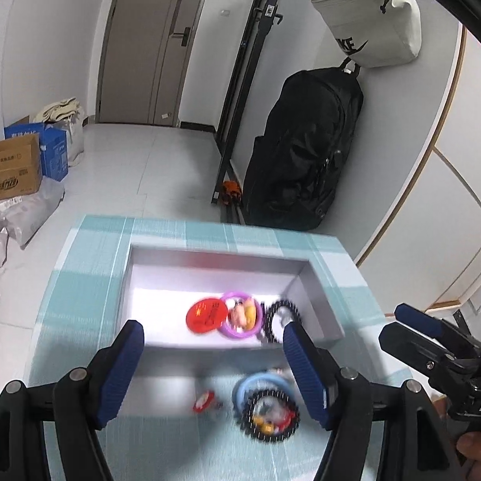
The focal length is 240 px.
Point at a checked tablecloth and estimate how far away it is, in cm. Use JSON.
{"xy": [87, 296], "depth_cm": 22.4}
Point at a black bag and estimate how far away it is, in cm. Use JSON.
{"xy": [303, 154], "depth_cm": 43.7}
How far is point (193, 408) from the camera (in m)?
0.167
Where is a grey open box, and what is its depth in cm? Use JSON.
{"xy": [327, 312], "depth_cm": 20.6}
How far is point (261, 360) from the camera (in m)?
0.180
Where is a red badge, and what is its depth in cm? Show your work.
Location: (207, 316)
Opposite edges: (186, 323), (227, 307)
Span in the image = √((227 − 186)² + (323 − 307)²) = 44 px
Actual span ≈ 4.2 cm
Depth = focal length × actual span / span in the image = 240 × 4.2 / 44 = 22.9 cm
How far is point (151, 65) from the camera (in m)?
1.619
